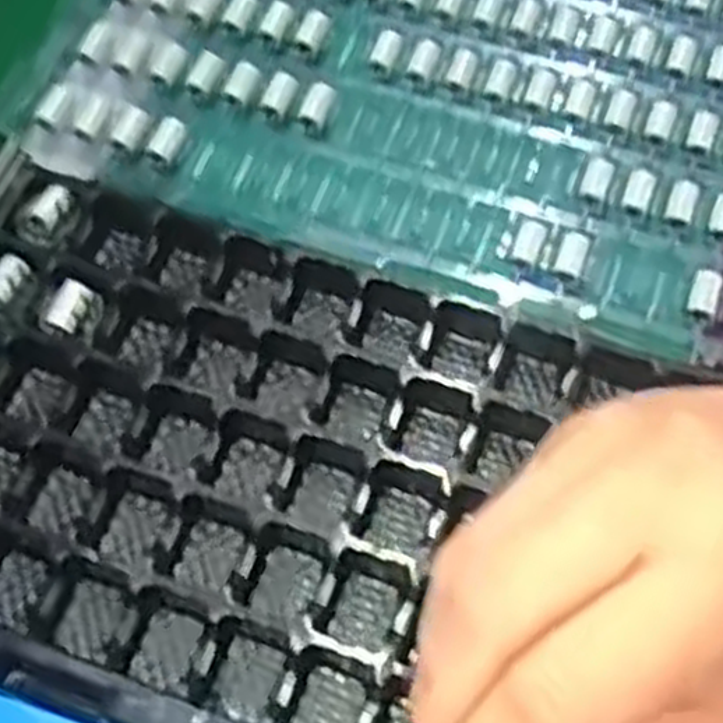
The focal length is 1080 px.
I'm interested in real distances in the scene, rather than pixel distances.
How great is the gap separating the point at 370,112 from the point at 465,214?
74 millimetres

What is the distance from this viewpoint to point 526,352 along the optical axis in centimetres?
46.9

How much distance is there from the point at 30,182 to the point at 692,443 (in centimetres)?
36.1

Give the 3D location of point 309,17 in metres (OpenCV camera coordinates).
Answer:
(-0.027, -0.175, 0.543)

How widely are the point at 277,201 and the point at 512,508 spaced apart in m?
0.297

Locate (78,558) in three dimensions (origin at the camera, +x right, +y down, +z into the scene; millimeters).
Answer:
(-108, 75, 420)

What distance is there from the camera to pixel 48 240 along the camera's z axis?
1.611 feet

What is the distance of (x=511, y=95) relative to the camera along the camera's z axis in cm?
51.6

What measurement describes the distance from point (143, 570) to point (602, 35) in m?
0.340

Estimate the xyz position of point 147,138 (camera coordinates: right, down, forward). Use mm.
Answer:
(-102, -106, 515)

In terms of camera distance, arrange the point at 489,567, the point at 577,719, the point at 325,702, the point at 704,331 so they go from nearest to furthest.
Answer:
the point at 577,719 → the point at 489,567 → the point at 325,702 → the point at 704,331

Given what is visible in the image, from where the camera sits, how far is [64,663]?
15.47 inches

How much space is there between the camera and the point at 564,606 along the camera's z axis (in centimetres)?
21.2

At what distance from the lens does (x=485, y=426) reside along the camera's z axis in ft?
1.453

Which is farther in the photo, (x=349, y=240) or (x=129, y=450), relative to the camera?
(x=349, y=240)

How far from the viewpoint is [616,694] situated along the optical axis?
7.93 inches

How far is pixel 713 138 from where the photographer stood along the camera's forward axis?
0.500 metres

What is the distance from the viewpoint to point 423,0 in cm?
54.8

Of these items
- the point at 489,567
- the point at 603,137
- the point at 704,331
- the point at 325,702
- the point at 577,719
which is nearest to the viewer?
the point at 577,719

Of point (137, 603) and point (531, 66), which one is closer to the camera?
point (137, 603)

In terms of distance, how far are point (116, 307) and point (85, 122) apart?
0.109 metres

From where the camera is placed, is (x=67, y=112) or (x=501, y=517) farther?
(x=67, y=112)

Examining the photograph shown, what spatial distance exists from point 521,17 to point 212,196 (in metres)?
0.183
